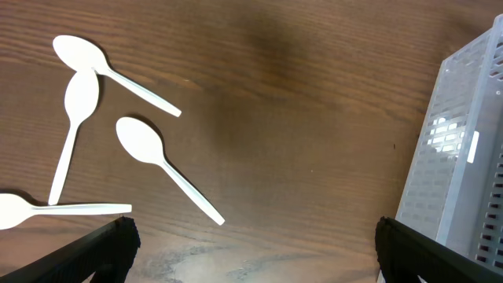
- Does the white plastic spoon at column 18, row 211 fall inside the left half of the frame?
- yes
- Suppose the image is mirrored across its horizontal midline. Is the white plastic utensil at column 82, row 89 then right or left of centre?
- left
